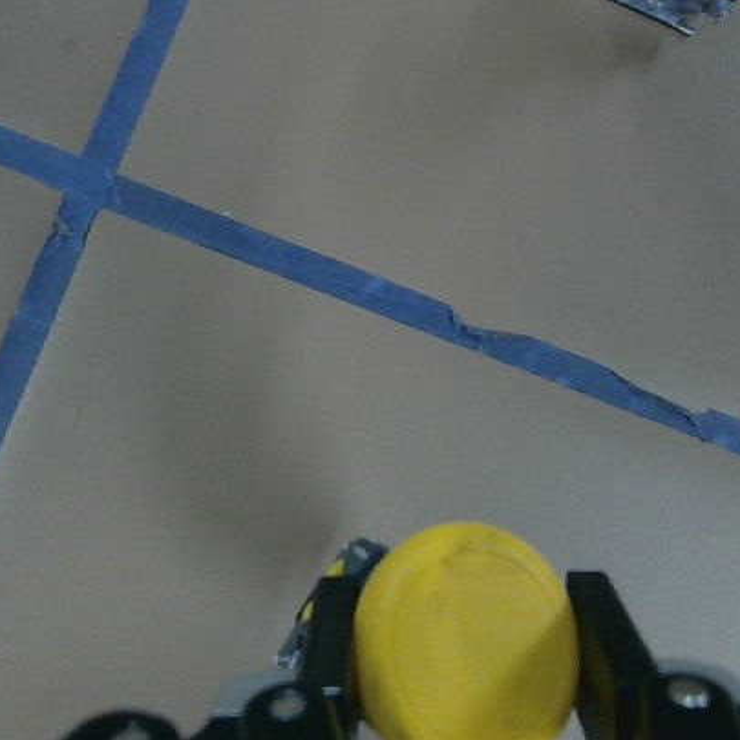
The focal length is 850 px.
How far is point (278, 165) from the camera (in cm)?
23.2
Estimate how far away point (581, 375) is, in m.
0.242
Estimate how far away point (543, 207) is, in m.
0.243
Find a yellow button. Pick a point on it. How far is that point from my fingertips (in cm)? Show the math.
Where the fingertips would meet: at (462, 628), depth ≈ 16.0 cm
Yellow button: at (465, 634), depth ≈ 13.9 cm
Forward = object depth - fingertip depth = 13.9 - 16.0 = -2.1 cm
Right of the fingertips ≈ -0.1 cm
Down from the fingertips ≈ -0.7 cm
Total distance = sqrt(forward^2 + right^2 + down^2) = sqrt((-2.1)^2 + (-0.1)^2 + (-0.7)^2) = 2.2 cm
